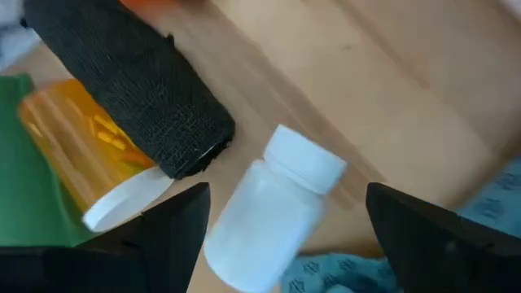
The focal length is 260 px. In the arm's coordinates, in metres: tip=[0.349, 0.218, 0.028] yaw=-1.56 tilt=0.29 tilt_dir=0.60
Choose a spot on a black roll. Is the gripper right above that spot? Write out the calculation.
Black roll: at (139, 90)
Where the gripper would land: (291, 175)
Offset right in the picture ≈ -0.057 m
Offset up in the picture ≈ 0.042 m
Picture right, in the arm's axes = (cos(yaw), sin(yaw)) = (cos(-1.56), sin(-1.56)) = (0.011, -1.000)
Picture up, in the arm's axes = (-sin(yaw), cos(yaw)) = (1.000, 0.011)
Move = offset right × picture right + offset up × picture up = -0.057 × (0.011, -1.000) + 0.042 × (1.000, 0.011) = (0.041, 0.057) m
Target = tip + move = (0.349, 0.218) + (0.041, 0.057) = (0.390, 0.275) m
Distance to move = √(0.041² + 0.057²) = 0.070 m
Lined up (within 0.02 m)? 0.070 ≥ 0.02, so no
